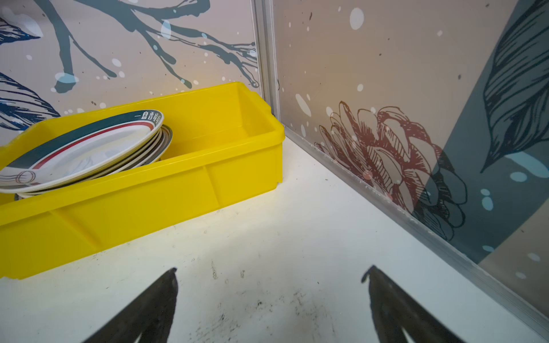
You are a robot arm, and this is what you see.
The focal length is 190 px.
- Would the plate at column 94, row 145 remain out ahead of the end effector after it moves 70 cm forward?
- No
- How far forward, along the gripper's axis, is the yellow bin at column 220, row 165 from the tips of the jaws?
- Close to 15 cm.
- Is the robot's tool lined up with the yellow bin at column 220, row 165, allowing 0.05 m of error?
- No
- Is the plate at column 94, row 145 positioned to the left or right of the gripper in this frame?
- I'd say left.
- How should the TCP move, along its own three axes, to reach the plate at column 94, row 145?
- Move the gripper 31 cm to the left, 3 cm down and 26 cm forward.
